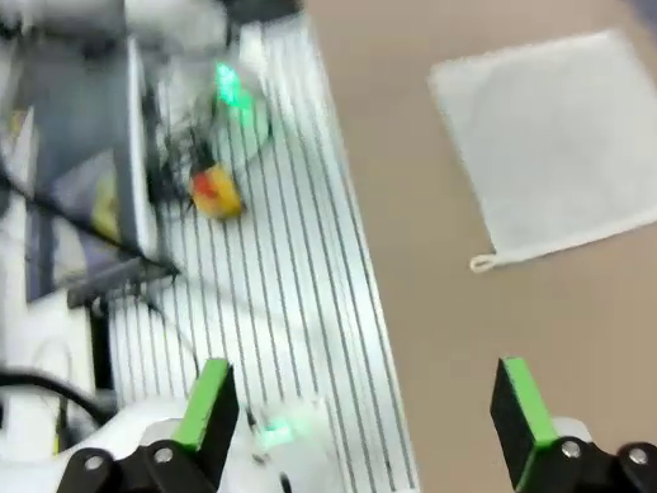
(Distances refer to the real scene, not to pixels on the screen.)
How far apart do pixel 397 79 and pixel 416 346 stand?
1.361 ft

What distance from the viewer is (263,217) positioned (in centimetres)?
83.8

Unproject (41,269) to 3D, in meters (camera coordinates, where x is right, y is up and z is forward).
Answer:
(-0.642, -0.051, 0.896)

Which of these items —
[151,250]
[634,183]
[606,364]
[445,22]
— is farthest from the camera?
[151,250]

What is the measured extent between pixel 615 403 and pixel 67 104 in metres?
1.30

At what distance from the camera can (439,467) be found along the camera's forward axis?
0.52 m

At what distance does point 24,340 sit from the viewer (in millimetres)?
864

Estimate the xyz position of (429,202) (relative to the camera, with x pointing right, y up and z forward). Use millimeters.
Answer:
(138, 61, 620)

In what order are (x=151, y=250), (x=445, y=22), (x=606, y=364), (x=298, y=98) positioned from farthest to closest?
(x=298, y=98)
(x=151, y=250)
(x=445, y=22)
(x=606, y=364)

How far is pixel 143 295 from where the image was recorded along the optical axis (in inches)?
33.57

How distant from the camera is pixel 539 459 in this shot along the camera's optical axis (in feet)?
0.28

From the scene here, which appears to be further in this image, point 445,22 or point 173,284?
point 173,284

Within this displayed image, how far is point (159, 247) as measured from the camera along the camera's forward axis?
2.848ft

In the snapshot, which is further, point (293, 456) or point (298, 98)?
point (298, 98)

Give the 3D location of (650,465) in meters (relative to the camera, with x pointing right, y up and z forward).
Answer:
(0.069, -0.048, 0.074)

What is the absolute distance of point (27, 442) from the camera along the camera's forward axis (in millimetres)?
750

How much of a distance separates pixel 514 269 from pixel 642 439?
0.951 feet

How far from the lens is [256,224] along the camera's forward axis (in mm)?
836

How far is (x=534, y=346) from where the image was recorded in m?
0.53

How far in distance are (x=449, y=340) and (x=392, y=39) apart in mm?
501

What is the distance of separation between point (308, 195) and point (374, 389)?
1.170 feet

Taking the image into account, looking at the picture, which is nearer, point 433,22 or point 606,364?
point 606,364

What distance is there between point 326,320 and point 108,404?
0.47 metres
